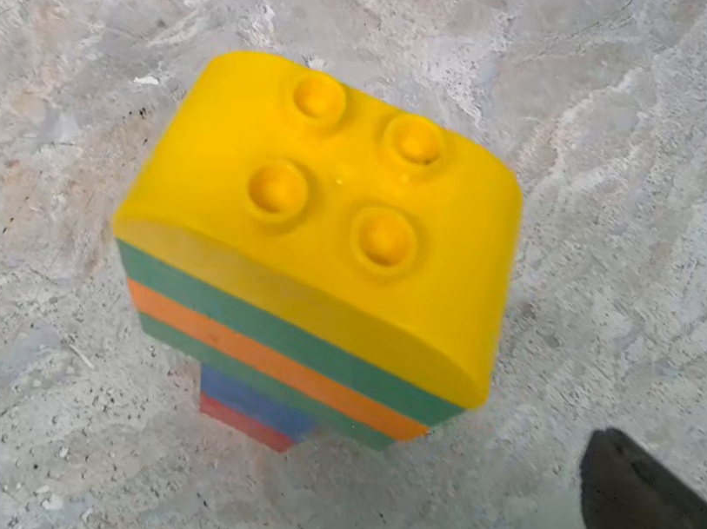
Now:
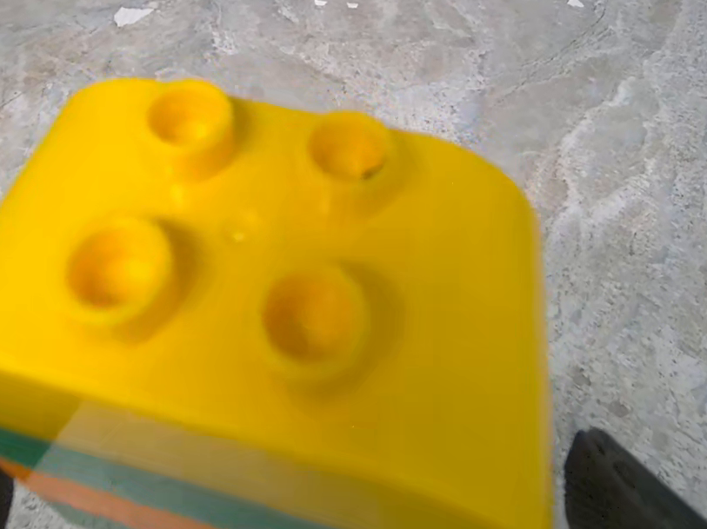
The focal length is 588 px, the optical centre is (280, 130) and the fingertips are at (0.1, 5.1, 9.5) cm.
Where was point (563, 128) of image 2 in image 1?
[566, 102]
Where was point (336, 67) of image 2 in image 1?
[376, 3]
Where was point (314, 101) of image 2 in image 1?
[351, 34]
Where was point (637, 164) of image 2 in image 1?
[622, 148]
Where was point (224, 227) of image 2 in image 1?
[331, 174]
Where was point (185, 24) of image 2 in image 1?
out of view
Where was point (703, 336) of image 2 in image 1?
[636, 300]
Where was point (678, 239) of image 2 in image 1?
[639, 219]
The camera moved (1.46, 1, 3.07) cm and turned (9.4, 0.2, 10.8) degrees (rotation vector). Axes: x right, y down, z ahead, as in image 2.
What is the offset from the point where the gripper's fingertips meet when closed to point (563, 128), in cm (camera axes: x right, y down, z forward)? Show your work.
Same point in image 1: (566, 102)
Lens distortion: small, but non-square pixels can throw off triangulation
Depth by eye ≈ 27.0 cm
Right of the camera = (x - centre x) * depth / focal length = (563 - 280) * 27.0 / 588 = 13.0 cm
Down from the camera = (y - centre y) * depth / focal length = (128 - 130) * 27.0 / 588 = -0.1 cm
Offset = (right, down, depth) - fingertips = (13.0, -0.1, 27.0) - (0.1, 5.1, 9.5) = (12.9, -5.2, 17.5) cm
Between the fingers? no
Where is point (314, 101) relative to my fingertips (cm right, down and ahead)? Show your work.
Same point in image 1: (351, 34)
Lens distortion: small
Corrected for the turn = (351, 34) rotated by (-9.4, -0.2, -10.8) degrees = (338, 120)
Parallax in x = 338 - 314 = 24 px
Pixels from centre = 338 - 280 = 58 px
Depth = (focal length * move right - pixels from centre * move ahead) / parallax = (588 * 1.46 - 58 * 3.07) / 24 = (858.48 - 178.06) / 24 = 680.42 / 24 = 28.4 cm
Right of the camera = (x - centre x) * depth / focal length = (314 - 280) * 28.4 / 588 = 1.6 cm
Down from the camera = (y - centre y) * depth / focal length = (101 - 130) * 28.4 / 588 = -1.4 cm
Offset = (right, down, depth) - fingertips = (1.6, -1.4, 28.4) - (0.1, 5.1, 9.5) = (1.5, -6.5, 18.9) cm
Between the fingers? no
